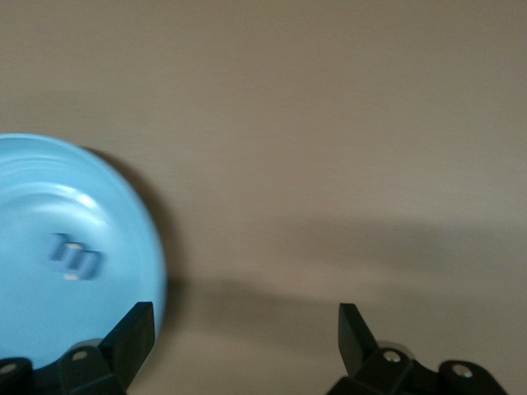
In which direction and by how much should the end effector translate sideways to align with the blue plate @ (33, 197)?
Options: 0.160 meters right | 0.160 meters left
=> 0.160 meters left
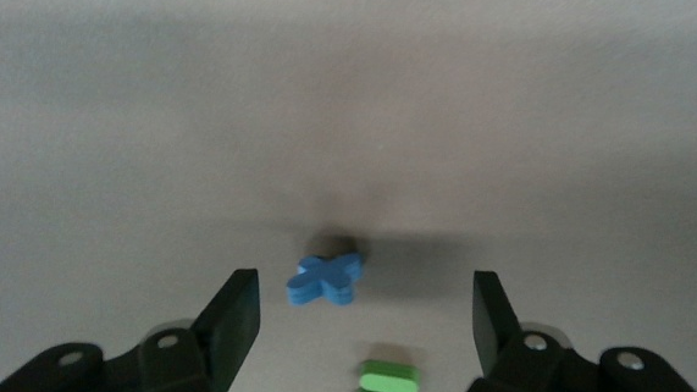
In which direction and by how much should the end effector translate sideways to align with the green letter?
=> 0.007 meters right
